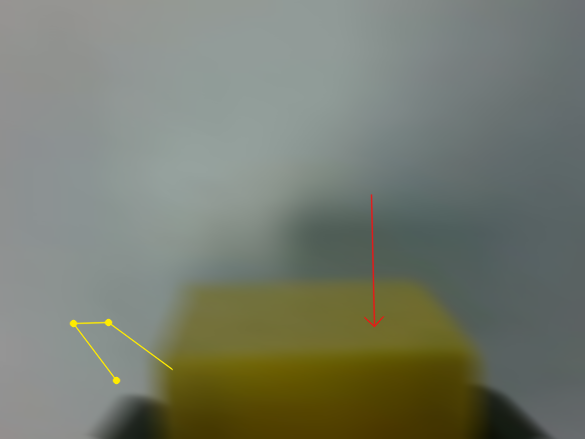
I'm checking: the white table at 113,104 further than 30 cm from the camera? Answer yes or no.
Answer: no
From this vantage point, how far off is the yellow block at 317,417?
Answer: 11.1 cm
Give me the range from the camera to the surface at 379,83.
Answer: 19.0 cm
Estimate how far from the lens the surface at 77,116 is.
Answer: 20.0 cm
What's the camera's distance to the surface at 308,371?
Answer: 11.0 cm
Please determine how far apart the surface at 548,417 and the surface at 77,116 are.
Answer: 13.4 cm
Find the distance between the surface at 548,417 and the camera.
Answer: 19.6 cm
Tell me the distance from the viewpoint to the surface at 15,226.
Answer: 20.9 cm
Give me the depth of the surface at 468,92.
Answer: 18.9 cm
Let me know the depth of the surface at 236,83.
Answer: 19.3 cm
